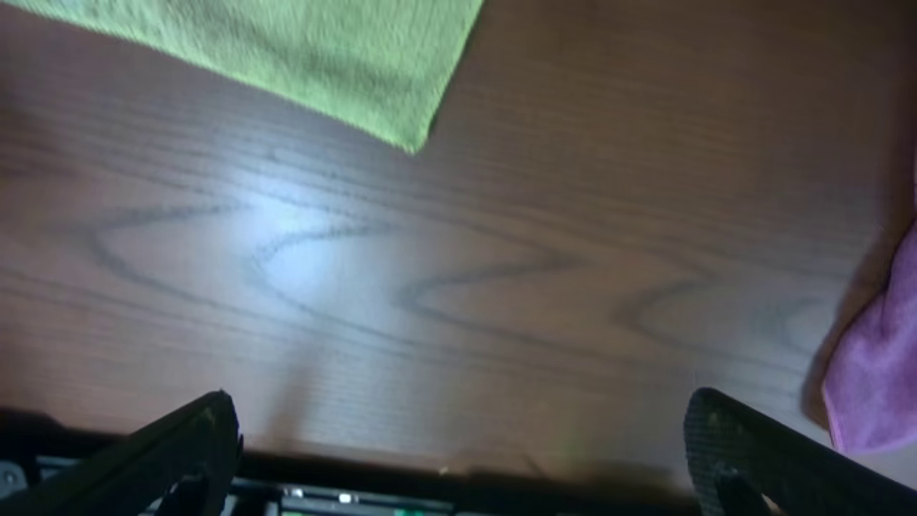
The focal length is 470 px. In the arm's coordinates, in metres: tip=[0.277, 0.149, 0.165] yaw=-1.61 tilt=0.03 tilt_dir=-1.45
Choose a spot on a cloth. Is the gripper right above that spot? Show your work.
Cloth: pixel (354, 56)
Where the gripper would land: (447, 186)
Offset right in the picture: about -0.046 m
Offset up in the picture: about 0.067 m
Picture right, in the arm's axes = (cos(yaw), sin(yaw)) = (cos(-1.61), sin(-1.61)) = (-0.039, -0.999)
Picture up, in the arm's axes = (-sin(yaw), cos(yaw)) = (0.999, -0.039)
Move = offset right * picture right + offset up * picture up = -0.046 * (-0.039, -0.999) + 0.067 * (0.999, -0.039) = (0.069, 0.043) m
New position = tip + move = (0.277, 0.149) + (0.069, 0.043) = (0.346, 0.192) m
Length of the move = sqrt(0.069^2 + 0.043^2) = 0.081 m
Lined up (within 0.02 m)? 0.081 >= 0.02, so no
